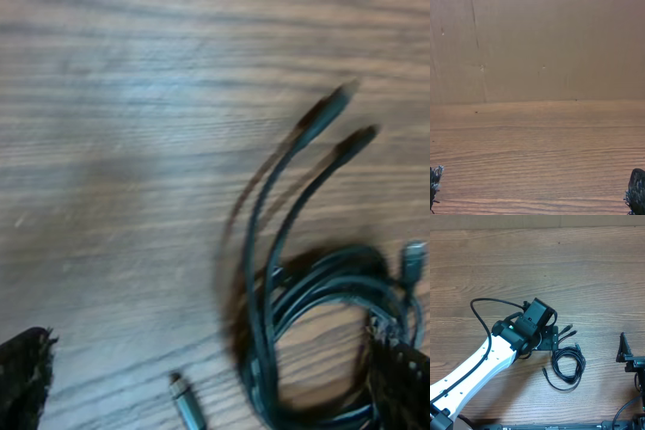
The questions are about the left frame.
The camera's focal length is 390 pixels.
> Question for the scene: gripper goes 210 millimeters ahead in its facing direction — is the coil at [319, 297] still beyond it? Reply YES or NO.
NO
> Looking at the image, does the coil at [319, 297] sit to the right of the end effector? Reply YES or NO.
YES
